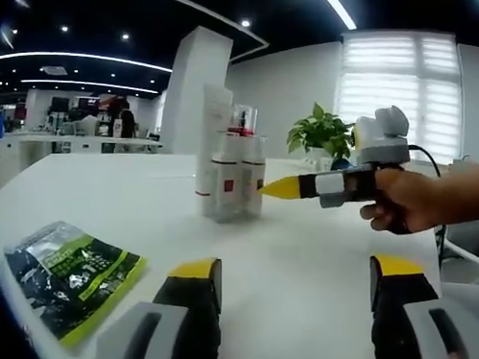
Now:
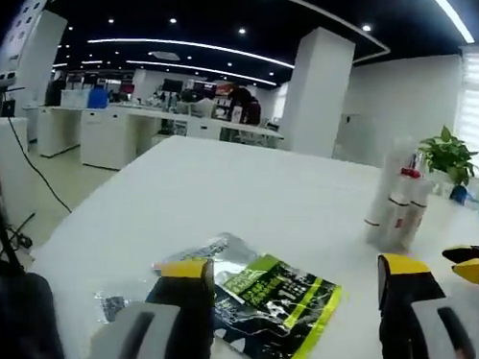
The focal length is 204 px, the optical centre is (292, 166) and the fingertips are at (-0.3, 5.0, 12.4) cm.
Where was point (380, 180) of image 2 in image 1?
[202, 143]
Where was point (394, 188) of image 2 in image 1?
[215, 147]
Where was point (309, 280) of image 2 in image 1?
[116, 254]
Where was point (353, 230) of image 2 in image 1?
[192, 208]
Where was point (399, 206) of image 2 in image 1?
[222, 165]
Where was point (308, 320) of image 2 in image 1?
[106, 289]
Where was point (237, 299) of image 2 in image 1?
[48, 272]
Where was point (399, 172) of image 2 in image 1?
[223, 130]
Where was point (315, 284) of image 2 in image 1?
[120, 257]
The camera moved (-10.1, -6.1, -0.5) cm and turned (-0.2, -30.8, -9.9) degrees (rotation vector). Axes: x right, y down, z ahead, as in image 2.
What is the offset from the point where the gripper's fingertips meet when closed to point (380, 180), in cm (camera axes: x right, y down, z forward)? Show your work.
In image 1: (202, 143)
Lens distortion: too large to triangulate
Estimated depth ~ 28.4 cm
Right of the camera ~ 13.1 cm
Down from the camera ~ 2.2 cm
Offset = (right, down, depth) - fingertips = (13.1, 2.2, 28.4) - (-0.3, 5.0, 12.4) = (13.4, -2.8, 16.0) cm
Between the fingers? no
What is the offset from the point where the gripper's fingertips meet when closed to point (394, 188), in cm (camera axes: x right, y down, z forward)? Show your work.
In image 1: (215, 147)
Lens distortion: too large to triangulate
Estimated depth ~ 27.2 cm
Right of the camera ~ 14.9 cm
Down from the camera ~ 3.3 cm
Offset = (right, down, depth) - fingertips = (14.9, 3.3, 27.2) - (-0.3, 5.0, 12.4) = (15.2, -1.7, 14.8) cm
Between the fingers? no
